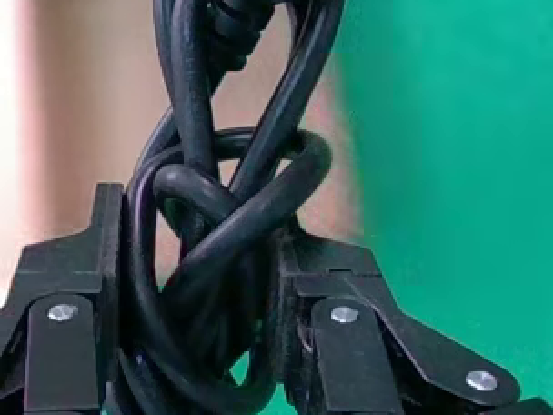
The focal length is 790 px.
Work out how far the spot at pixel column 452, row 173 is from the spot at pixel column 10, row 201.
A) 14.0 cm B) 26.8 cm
B) 26.8 cm
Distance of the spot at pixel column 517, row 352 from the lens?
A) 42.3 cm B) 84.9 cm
A) 42.3 cm
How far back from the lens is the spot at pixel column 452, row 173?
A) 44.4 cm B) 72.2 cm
A) 44.4 cm
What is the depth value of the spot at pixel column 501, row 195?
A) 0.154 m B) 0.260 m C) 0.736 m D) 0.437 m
D) 0.437 m
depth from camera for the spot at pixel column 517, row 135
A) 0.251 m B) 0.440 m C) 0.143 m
B) 0.440 m
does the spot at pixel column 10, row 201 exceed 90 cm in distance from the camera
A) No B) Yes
A) No
